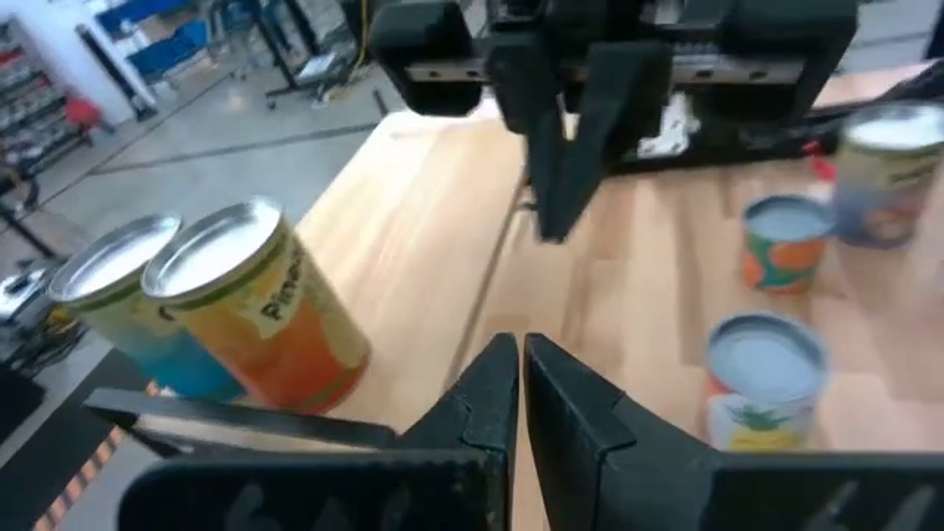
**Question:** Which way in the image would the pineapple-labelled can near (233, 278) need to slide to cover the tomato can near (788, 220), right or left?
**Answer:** Right

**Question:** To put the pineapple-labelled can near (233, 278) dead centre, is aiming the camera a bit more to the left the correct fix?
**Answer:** Yes

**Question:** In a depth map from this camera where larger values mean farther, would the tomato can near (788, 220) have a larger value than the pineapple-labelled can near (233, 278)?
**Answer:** Yes

